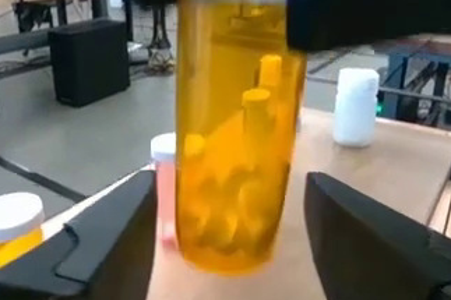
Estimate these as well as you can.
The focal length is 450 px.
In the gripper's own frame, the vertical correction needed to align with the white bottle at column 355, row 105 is 6 cm down.
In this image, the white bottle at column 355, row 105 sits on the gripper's right.
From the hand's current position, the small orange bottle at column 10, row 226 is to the left.
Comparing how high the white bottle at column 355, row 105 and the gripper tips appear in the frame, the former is higher.
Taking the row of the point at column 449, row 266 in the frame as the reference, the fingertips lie above it.
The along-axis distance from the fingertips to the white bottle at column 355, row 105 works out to 26 cm.
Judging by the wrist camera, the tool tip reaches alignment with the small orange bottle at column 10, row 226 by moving down.
